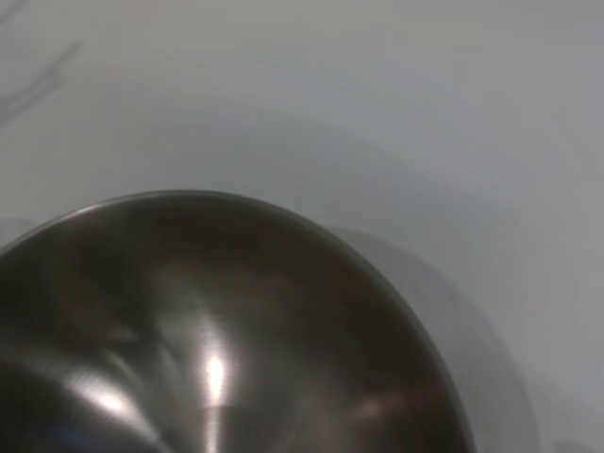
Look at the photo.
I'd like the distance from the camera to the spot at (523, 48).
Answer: About 319 mm
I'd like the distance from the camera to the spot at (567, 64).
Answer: About 308 mm
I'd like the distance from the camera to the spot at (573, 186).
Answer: About 276 mm
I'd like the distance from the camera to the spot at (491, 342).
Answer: About 253 mm
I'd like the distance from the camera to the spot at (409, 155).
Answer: About 302 mm
